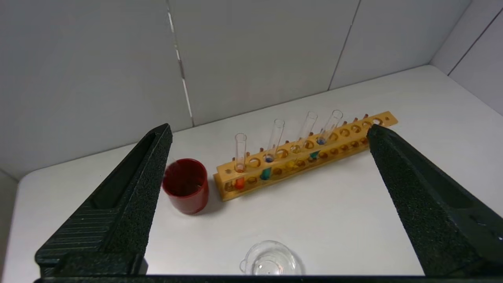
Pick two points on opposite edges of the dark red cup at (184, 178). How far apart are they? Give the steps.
True size ≈ 10.6 cm
Endpoints: (182, 159), (188, 214)
Size in pixels = sqrt((188 - 182)^2 + (214 - 159)^2) = 55 px
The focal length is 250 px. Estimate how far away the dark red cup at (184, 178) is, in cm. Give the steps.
Distance = focal length * true size / size in pixels = 250 * 10.6 / 55 = 48.2 cm
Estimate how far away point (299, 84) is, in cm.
67.1
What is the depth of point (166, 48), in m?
0.46
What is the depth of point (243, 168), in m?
0.46
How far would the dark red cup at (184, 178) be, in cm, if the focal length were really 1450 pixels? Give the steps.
Distance = focal length * true size / size in pixels = 1450 * 10.6 / 55 = 279.5 cm
